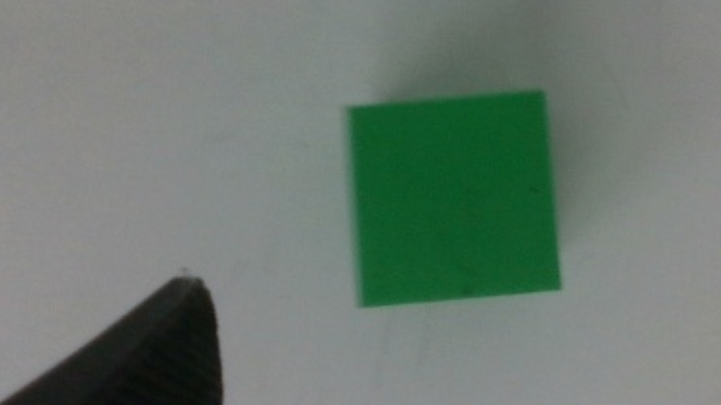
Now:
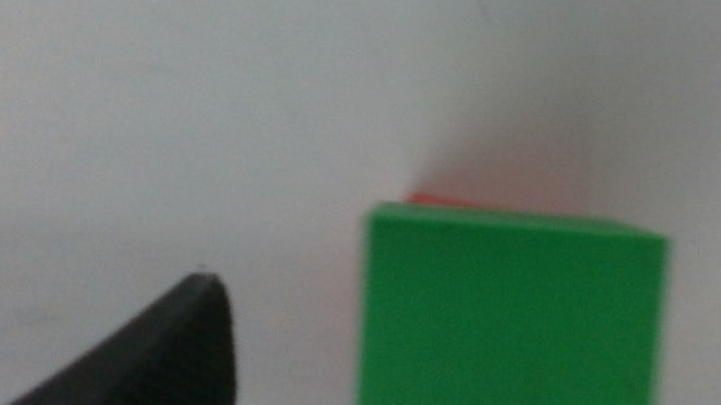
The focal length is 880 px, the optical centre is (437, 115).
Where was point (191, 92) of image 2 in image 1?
out of view
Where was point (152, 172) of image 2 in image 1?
out of view
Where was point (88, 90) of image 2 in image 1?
out of view
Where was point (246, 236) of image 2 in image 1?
out of view
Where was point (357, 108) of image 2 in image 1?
out of view
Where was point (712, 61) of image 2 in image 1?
out of view
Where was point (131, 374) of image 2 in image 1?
on the gripper
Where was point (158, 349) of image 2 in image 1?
on the gripper
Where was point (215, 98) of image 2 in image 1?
out of view
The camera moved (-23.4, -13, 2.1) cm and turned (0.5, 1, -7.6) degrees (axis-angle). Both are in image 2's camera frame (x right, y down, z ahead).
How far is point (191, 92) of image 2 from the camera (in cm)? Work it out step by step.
Match in image 1: out of view, so can't triangulate
Depth by eye ≈ 24.4 cm
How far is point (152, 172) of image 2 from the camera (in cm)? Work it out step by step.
Match in image 1: out of view, so can't triangulate
Depth by eye ≈ 24.3 cm
